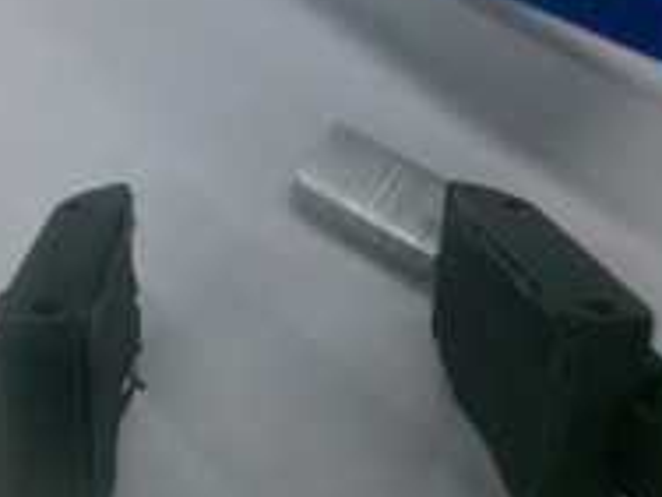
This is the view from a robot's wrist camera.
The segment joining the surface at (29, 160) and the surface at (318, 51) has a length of 54 millimeters.
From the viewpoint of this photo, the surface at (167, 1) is 139 millimeters away.
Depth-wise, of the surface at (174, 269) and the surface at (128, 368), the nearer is the surface at (128, 368).
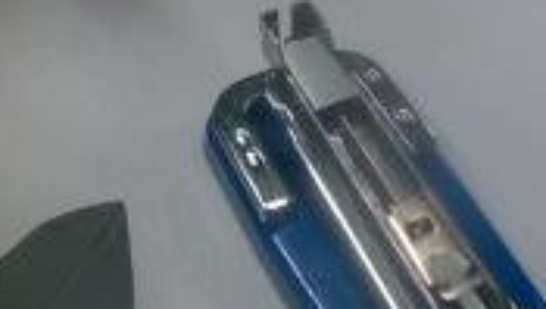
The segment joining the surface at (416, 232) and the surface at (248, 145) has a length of 56 millimeters.
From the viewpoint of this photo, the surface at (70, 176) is 203 millimeters away.
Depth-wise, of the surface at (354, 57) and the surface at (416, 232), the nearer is the surface at (416, 232).
